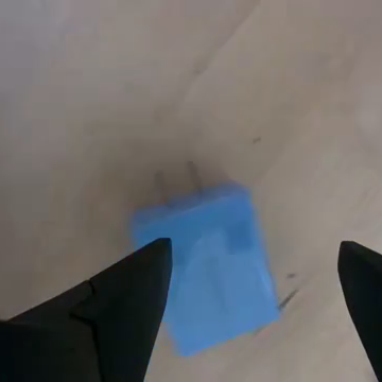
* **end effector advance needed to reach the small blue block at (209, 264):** 1.3 cm.
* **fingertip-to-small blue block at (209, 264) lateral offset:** 1.5 cm to the left.
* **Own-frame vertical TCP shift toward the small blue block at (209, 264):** Down.
